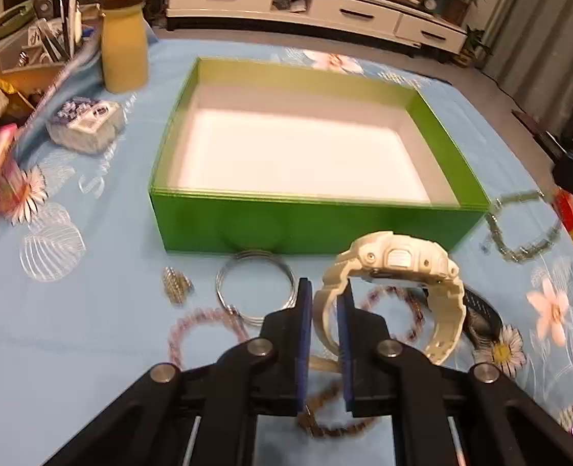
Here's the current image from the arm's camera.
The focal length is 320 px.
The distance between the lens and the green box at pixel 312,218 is 22.1 cm.
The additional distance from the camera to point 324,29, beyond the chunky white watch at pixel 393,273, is 155.7 cm.
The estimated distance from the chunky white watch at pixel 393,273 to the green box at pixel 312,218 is 11.5 cm.
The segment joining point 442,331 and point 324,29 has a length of 203.0 cm.
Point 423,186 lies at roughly 34.1 cm from the camera.
